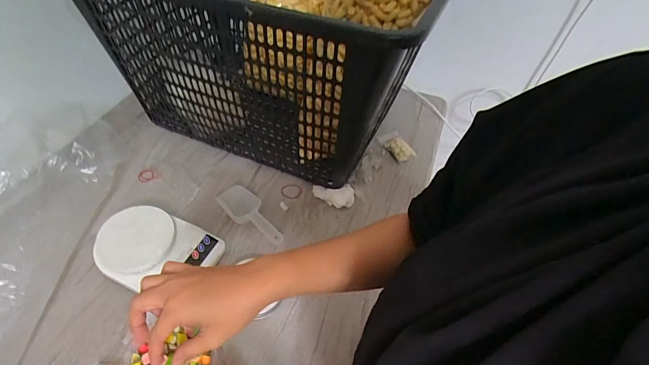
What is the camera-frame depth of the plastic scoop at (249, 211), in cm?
57.6
